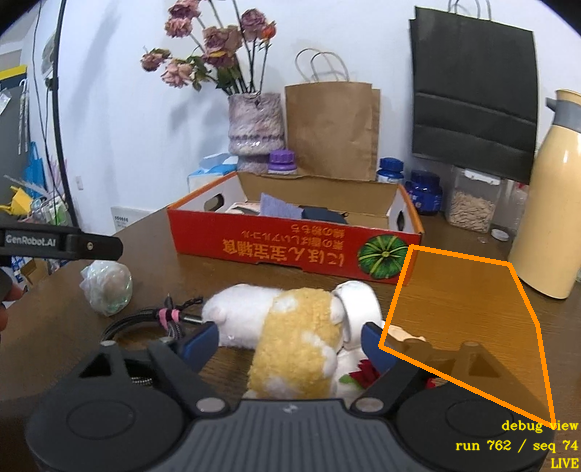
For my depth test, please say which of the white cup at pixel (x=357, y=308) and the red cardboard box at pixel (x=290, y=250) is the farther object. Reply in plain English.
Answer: Between the white cup at pixel (x=357, y=308) and the red cardboard box at pixel (x=290, y=250), the more distant from the lens is the red cardboard box.
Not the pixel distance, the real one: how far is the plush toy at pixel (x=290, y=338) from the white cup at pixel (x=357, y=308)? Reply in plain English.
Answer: The plush toy at pixel (x=290, y=338) and the white cup at pixel (x=357, y=308) sit about 5.7 cm from each other.
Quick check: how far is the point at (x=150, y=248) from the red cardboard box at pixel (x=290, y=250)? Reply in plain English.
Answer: From the point at (x=150, y=248) to the red cardboard box at pixel (x=290, y=250) it is 23.4 cm.
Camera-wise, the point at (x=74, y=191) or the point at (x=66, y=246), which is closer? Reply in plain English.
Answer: Of the point at (x=74, y=191) and the point at (x=66, y=246), the camera is closer to the point at (x=66, y=246).
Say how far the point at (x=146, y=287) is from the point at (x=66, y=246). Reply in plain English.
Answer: The direct distance between the point at (x=146, y=287) and the point at (x=66, y=246) works out to 18.1 cm.
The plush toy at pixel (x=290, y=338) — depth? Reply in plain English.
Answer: The plush toy at pixel (x=290, y=338) sits 16.2 cm from the camera.
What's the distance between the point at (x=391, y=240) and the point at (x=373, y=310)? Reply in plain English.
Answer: As the crow flies, the point at (x=391, y=240) to the point at (x=373, y=310) is 11.5 cm.
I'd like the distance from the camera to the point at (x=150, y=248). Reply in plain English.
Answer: From where the picture was taken, the point at (x=150, y=248) is about 38.7 cm away.
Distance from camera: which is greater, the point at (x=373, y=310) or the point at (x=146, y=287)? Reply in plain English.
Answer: When the point at (x=373, y=310) and the point at (x=146, y=287) are compared by camera distance, the farther is the point at (x=146, y=287).
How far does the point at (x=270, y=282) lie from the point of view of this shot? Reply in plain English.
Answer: In camera coordinates, the point at (x=270, y=282) has a depth of 31.3 cm.
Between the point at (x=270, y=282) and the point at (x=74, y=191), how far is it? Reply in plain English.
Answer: Taking depth into account, the point at (x=74, y=191) and the point at (x=270, y=282) are 166.9 cm apart.
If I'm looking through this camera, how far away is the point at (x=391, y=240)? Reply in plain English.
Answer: The distance between the lens and the point at (x=391, y=240) is 27.6 cm.
